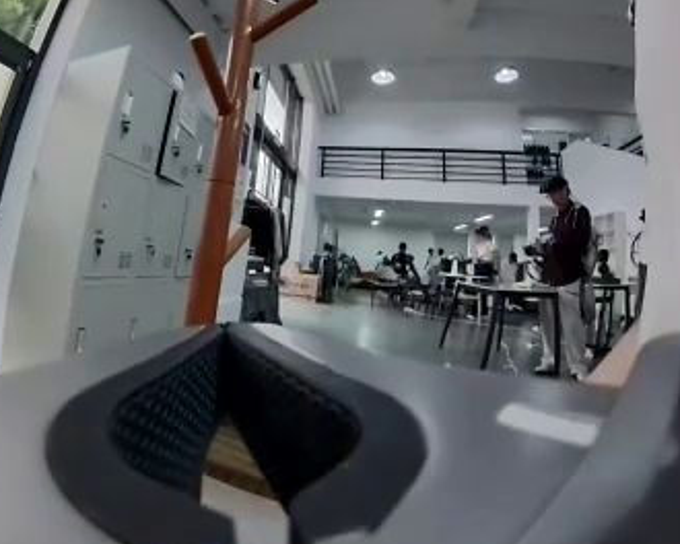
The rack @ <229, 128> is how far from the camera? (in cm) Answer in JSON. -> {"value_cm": 29}
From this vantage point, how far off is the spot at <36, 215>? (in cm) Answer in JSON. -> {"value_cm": 82}
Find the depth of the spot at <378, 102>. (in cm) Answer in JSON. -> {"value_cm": 565}
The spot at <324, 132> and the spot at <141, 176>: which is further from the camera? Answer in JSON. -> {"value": "spot at <324, 132>"}
